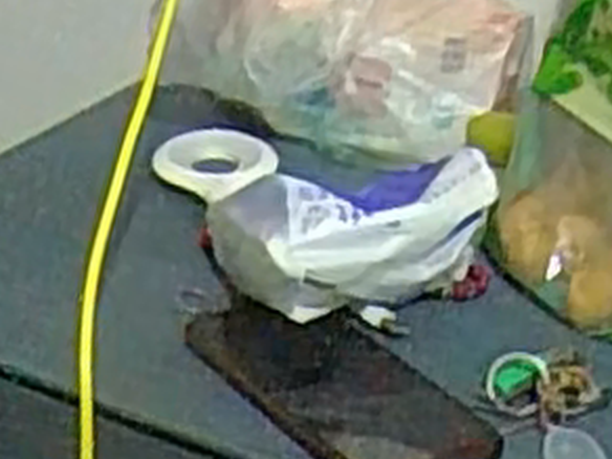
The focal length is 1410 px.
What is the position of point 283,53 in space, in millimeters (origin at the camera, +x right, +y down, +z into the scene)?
(-14, -115, 923)

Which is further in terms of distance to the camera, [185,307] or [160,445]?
[185,307]

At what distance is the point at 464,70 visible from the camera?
916 mm

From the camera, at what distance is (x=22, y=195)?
0.778m

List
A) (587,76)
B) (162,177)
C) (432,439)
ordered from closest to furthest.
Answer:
(432,439)
(587,76)
(162,177)

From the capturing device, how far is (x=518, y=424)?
669 millimetres

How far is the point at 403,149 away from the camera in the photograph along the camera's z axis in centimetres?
93.7

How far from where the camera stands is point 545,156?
0.793 m

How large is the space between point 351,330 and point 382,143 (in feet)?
0.797

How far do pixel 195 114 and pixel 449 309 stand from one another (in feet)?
0.903

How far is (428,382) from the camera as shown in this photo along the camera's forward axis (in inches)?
27.50

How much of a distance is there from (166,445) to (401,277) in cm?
15.0

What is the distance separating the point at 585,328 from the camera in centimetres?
75.5

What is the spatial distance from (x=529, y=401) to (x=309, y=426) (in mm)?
109

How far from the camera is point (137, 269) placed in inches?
31.53

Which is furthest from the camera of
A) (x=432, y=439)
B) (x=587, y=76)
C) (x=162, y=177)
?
(x=162, y=177)

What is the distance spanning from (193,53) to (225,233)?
0.692 feet

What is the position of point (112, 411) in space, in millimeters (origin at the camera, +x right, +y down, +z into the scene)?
(-93, 88, 679)

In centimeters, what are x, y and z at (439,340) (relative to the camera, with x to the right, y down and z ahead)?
(6.9, 5.8, 73.2)

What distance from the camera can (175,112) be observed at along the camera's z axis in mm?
960

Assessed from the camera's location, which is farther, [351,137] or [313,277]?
[351,137]

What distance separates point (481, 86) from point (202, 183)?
0.195 meters

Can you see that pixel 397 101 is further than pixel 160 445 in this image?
Yes
